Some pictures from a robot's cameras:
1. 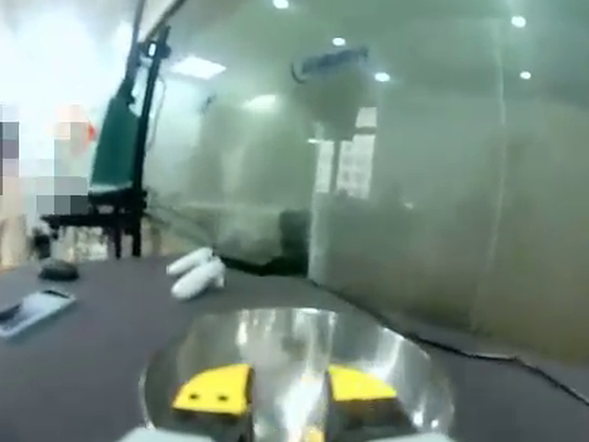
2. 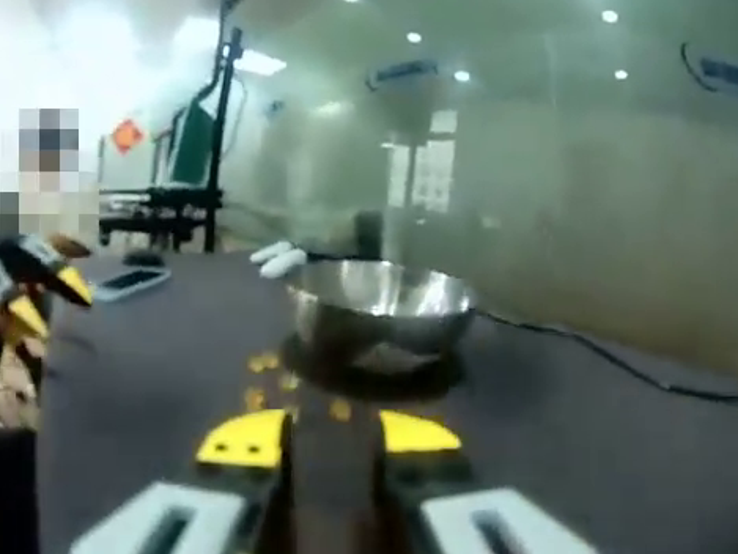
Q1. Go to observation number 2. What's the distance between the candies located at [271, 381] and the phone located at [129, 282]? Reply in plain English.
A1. The estimated distance from the phone located at [129, 282] to the candies located at [271, 381] is 35.5 cm.

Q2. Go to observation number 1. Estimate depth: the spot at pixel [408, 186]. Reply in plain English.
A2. The estimated depth of the spot at pixel [408, 186] from the camera is 49.9 cm.

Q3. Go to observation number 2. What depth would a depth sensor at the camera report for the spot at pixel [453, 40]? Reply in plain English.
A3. The camera's distance to the spot at pixel [453, 40] comes out to 61.0 cm.

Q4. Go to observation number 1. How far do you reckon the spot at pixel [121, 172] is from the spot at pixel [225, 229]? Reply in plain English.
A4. The Euclidean distance from the spot at pixel [121, 172] to the spot at pixel [225, 229] measures 39.7 cm.

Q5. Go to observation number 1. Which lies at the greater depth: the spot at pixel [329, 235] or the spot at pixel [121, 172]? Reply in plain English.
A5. Checking the spot at pixel [329, 235] against the spot at pixel [121, 172], the farther from the camera turns out to be the spot at pixel [121, 172].

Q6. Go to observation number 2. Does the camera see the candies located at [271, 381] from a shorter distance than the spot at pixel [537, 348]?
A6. yes

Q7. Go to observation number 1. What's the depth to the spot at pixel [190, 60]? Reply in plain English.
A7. The estimated depth of the spot at pixel [190, 60] from the camera is 118.3 cm.

